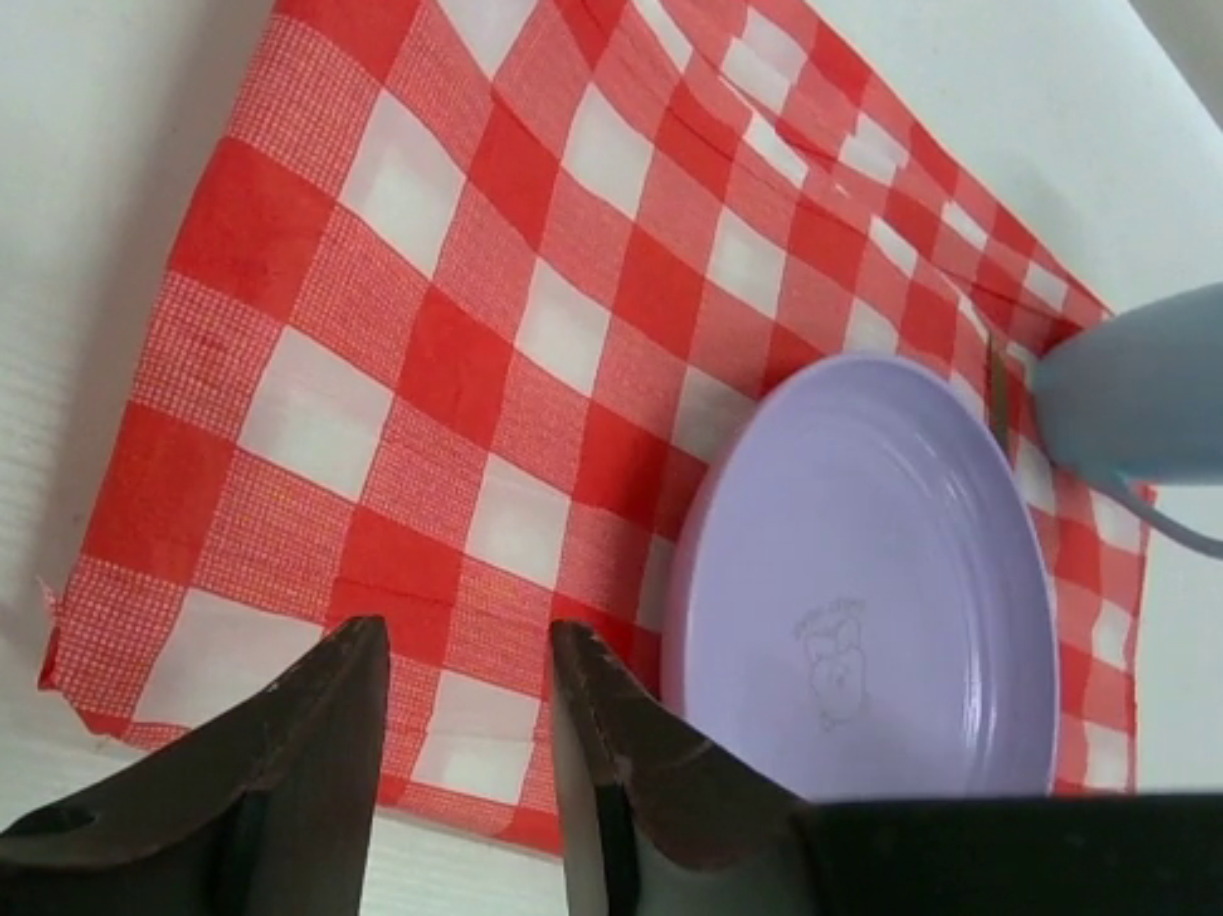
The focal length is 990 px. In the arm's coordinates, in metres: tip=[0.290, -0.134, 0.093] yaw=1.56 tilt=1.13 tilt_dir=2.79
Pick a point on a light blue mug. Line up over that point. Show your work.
Light blue mug: at (1194, 388)
Going straight down, the gripper lands at: (274, 650)
Gap right in the image ~ 0.333 m
Gap up in the image ~ 0.098 m
Image right, in the arm's axes = (cos(yaw), sin(yaw)) = (cos(1.56), sin(1.56)) = (0.011, 1.000)
Image up, in the arm's axes = (-sin(yaw), cos(yaw)) = (-1.000, 0.011)
Move = gap right * image right + gap up * image up = 0.333 * (0.011, 1.000) + 0.098 * (-1.000, 0.011) = (-0.094, 0.334) m
New position = tip + move = (0.290, -0.134) + (-0.094, 0.334) = (0.196, 0.200) m
Distance to move = sqrt((-0.094)**2 + 0.334**2) = 0.347 m
Lined up before moving (within 0.02 m)? 0.347 >= 0.02, so no
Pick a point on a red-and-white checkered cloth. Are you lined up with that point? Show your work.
Red-and-white checkered cloth: at (554, 182)
Going straight down, the gripper lands at: (274, 650)
Gap right in the image ~ 0.067 m
Gap up in the image ~ 0.122 m
Image right, in the arm's axes = (cos(yaw), sin(yaw)) = (cos(1.56), sin(1.56)) = (0.011, 1.000)
Image up, in the arm's axes = (-sin(yaw), cos(yaw)) = (-1.000, 0.011)
Move = gap right * image right + gap up * image up = 0.067 * (0.011, 1.000) + 0.122 * (-1.000, 0.011) = (-0.121, 0.068) m
New position = tip + move = (0.290, -0.134) + (-0.121, 0.068) = (0.169, -0.066) m
Distance to move = sqrt((-0.121)**2 + 0.068**2) = 0.139 m
Lined up (within 0.02 m)? 0.139 >= 0.02, so no
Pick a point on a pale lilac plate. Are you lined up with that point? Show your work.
Pale lilac plate: at (861, 622)
Going straight down, the gripper lands at: (274, 650)
Gap right in the image ~ 0.202 m
Gap up in the image ~ 0.009 m
Image right, in the arm's axes = (cos(yaw), sin(yaw)) = (cos(1.56), sin(1.56)) = (0.011, 1.000)
Image up, in the arm's axes = (-sin(yaw), cos(yaw)) = (-1.000, 0.011)
Move = gap right * image right + gap up * image up = 0.202 * (0.011, 1.000) + 0.009 * (-1.000, 0.011) = (-0.007, 0.202) m
New position = tip + move = (0.290, -0.134) + (-0.007, 0.202) = (0.283, 0.068) m
Distance to move = sqrt((-0.007)**2 + 0.202**2) = 0.202 m
Lined up (within 0.02 m)? 0.202 >= 0.02, so no
